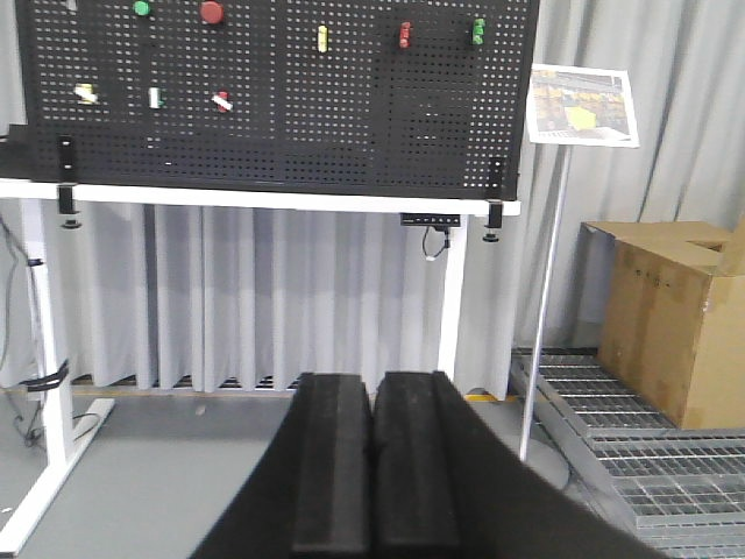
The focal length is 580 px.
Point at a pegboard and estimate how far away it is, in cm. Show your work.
Pixel: (374, 117)
Opposite edges: (27, 100), (524, 100)
Apparent size = 524 - 27 = 497 px
Real size: about 97.3 cm
Distance from the camera = focal length * real size / apparent size = 580 * 97.3 / 497 = 113.5 cm
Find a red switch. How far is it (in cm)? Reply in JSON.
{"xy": [404, 37], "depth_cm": 112.0}
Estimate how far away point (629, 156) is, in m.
2.064
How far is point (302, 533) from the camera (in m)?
0.071
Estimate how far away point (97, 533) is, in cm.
139.0
